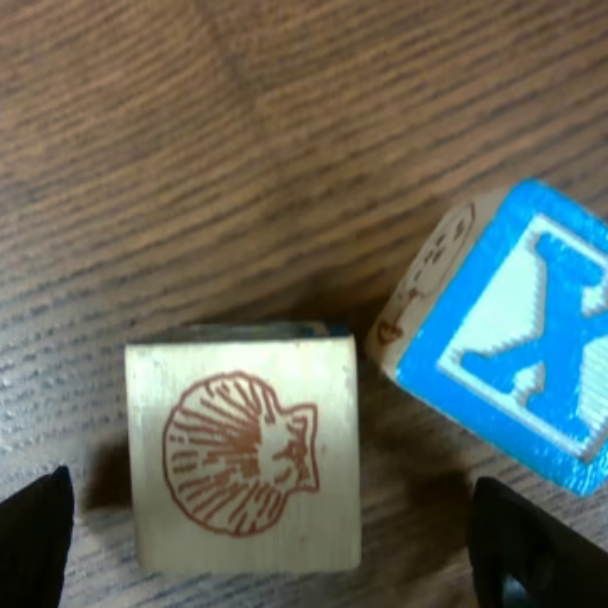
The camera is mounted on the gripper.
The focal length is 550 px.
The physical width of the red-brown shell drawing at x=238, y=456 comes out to 19 millimeters.
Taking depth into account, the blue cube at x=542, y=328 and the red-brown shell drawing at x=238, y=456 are 41 millimeters apart.
